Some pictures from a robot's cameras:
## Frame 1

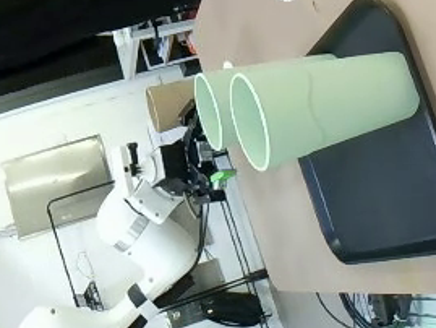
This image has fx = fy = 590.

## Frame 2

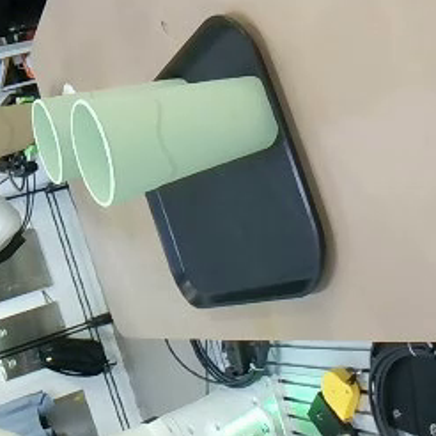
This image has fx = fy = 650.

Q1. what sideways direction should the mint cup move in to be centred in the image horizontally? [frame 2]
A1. right

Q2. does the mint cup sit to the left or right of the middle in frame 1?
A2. right

